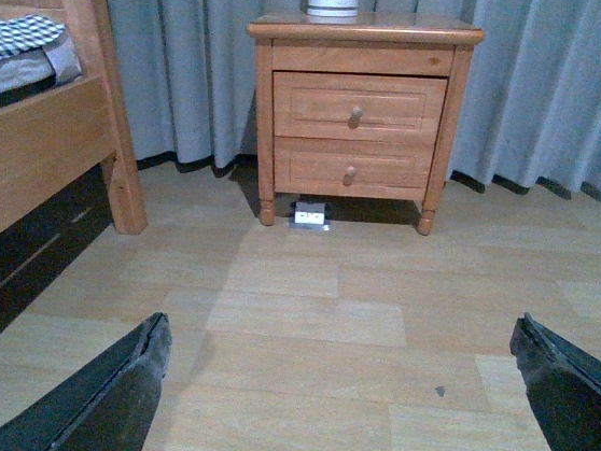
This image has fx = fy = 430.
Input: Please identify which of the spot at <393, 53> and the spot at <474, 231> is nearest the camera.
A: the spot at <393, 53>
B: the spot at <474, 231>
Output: A
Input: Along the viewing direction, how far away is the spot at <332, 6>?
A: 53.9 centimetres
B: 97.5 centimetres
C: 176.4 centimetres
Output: B
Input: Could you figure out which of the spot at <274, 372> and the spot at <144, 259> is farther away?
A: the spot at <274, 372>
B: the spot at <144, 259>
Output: B
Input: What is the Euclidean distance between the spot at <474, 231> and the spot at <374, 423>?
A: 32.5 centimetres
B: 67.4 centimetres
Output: B
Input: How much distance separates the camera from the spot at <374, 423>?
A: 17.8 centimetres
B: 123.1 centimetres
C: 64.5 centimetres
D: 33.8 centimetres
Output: C
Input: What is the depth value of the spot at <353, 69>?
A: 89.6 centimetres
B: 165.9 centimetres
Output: A
